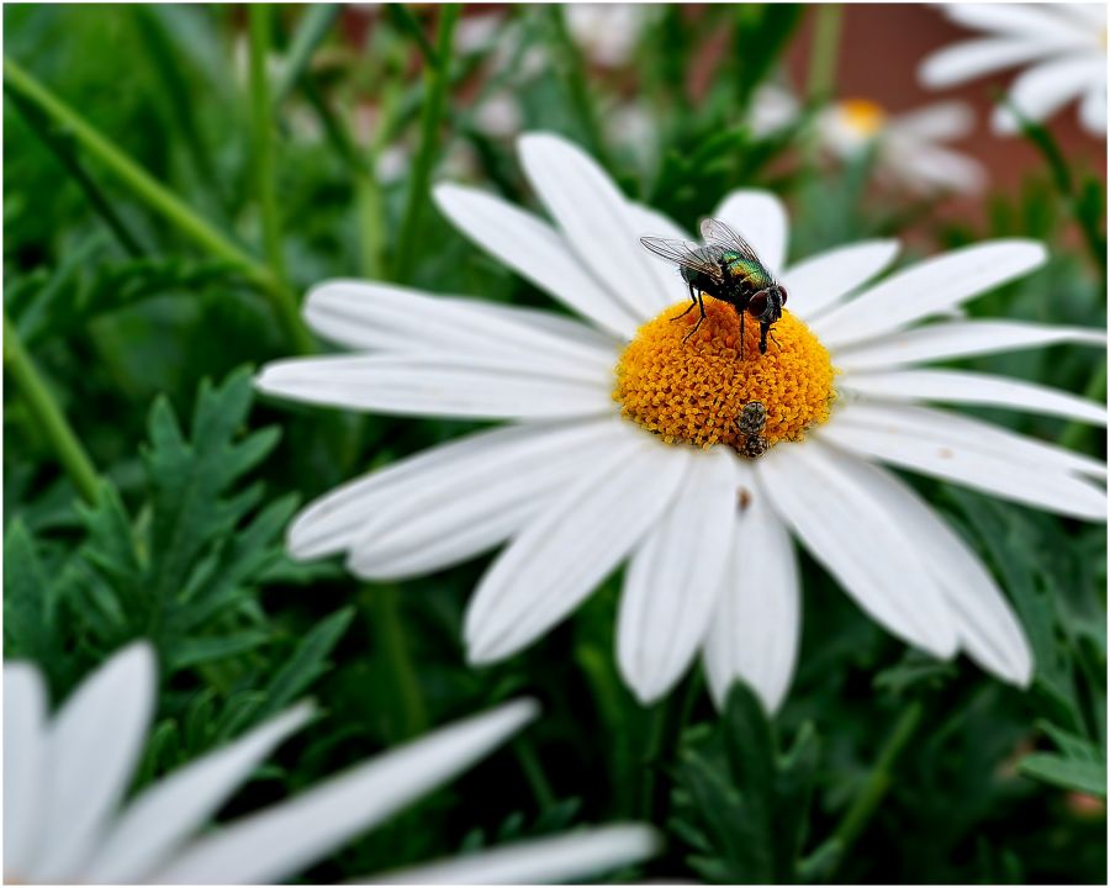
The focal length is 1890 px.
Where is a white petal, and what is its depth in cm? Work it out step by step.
Position in the image: (437, 387)
Edge pixels: (257, 378), (612, 397)
Size in the image = sqrt((612 - 257)^2 + (397 - 378)^2) = 356 px
Real size: about 2.5 cm
Distance = focal length * real size / size in the image = 1890 * 2.5 / 356 = 13.3 cm
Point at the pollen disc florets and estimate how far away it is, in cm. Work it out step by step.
Position in the image: (722, 378)
Edge pixels: (618, 375), (830, 380)
Size in the image = sqrt((830 - 618)^2 + (380 - 375)^2) = 212 px
Real size: about 1.5 cm
Distance = focal length * real size / size in the image = 1890 * 1.5 / 212 = 13.4 cm
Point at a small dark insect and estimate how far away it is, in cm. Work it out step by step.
Position in the image: (724, 276)
Edge pixels: (643, 237), (778, 318)
Size in the image = sqrt((778 - 643)^2 + (318 - 237)^2) = 157 px
Real size: about 1.1 cm
Distance = focal length * real size / size in the image = 1890 * 1.1 / 157 = 13.2 cm
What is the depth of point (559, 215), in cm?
14.8
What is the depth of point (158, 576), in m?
0.143
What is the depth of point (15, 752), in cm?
10.0
